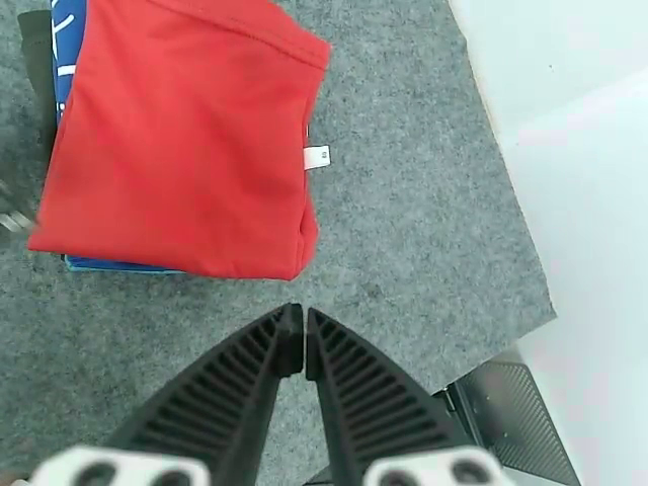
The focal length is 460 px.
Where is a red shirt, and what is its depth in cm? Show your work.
Position in the image: (181, 133)
Edges: (57, 125), (306, 143)
Apparent size = sqrt((306 - 57)**2 + (143 - 125)**2) = 250 px
Actual size ~ 13.9 cm
Depth = focal length * actual size / apparent size = 460 * 13.9 / 250 = 25.6 cm
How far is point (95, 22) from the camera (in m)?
0.252
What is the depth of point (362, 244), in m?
0.386
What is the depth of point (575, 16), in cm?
38.8
